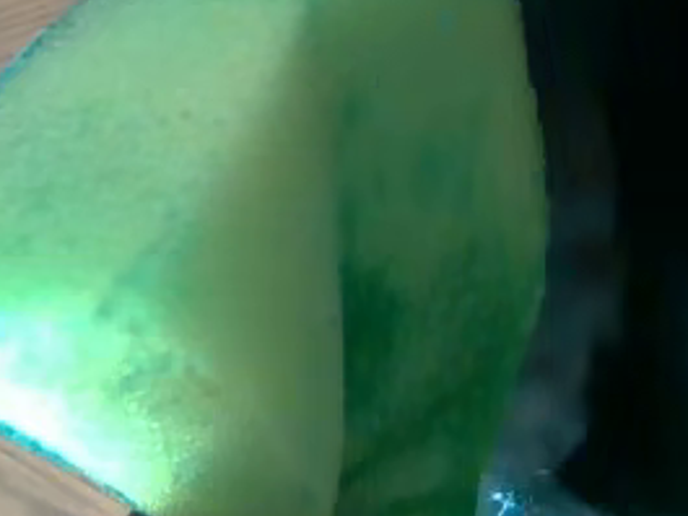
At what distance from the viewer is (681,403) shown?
132 mm

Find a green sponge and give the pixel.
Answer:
[214, 250]

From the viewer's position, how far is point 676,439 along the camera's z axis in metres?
0.13

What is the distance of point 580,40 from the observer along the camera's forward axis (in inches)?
5.00

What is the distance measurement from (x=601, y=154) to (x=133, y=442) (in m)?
0.09

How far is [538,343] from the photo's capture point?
0.15 m

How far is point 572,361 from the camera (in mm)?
142

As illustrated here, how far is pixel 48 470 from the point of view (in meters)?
0.30

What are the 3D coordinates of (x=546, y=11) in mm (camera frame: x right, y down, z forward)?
(29, -37, 129)

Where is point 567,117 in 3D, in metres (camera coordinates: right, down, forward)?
(0.033, -0.021, 0.132)

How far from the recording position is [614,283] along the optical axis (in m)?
0.13

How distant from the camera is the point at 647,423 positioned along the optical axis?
0.448 feet

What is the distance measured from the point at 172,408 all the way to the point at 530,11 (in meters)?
0.09
